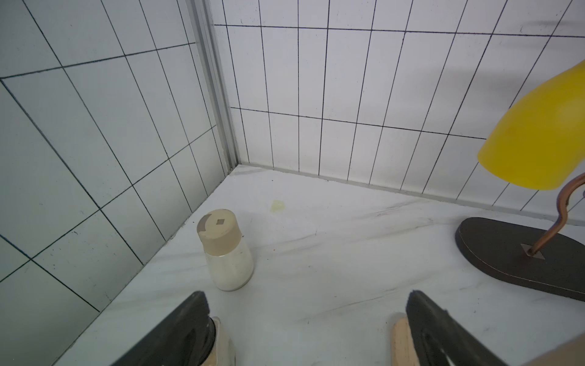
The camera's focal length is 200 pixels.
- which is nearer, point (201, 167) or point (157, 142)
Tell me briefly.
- It's point (157, 142).
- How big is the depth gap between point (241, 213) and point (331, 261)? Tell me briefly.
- Point (241, 213) is 7.4 cm farther back.
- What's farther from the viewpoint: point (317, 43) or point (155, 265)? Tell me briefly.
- Point (317, 43) lies farther out.
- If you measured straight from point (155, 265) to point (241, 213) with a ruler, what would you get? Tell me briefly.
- Estimated: 15.7 cm.
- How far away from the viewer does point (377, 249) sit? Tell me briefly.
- That's 36.0 cm.
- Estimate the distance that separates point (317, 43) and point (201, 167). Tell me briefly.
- Estimated: 38.0 cm.
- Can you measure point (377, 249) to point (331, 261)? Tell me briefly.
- Best guess: 8.6 cm.
